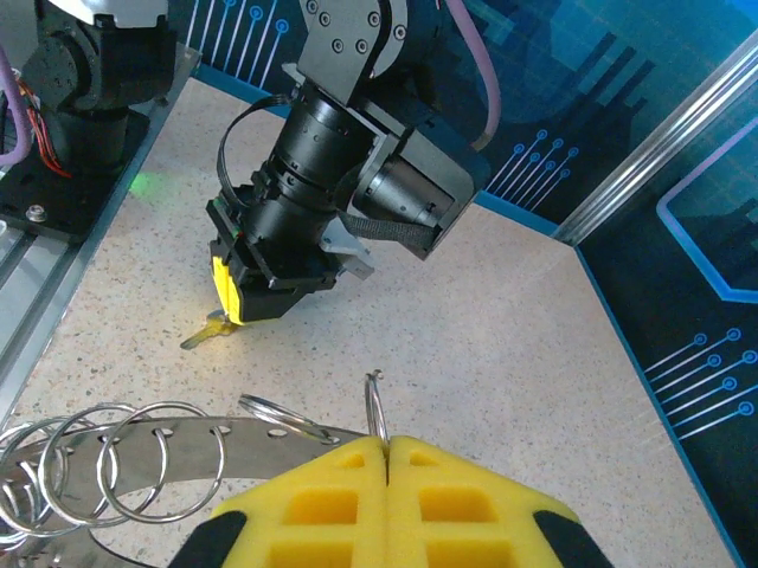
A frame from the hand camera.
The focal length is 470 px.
Question: how far sideways is the grey metal plate near x=43, y=269 from the tool tip
Answer: Approximately 25.3 cm to the left.

Question: Tell me the along-axis distance from the gripper's tips to the grey metal plate near x=43, y=269.
Answer: 24.3 cm forward.

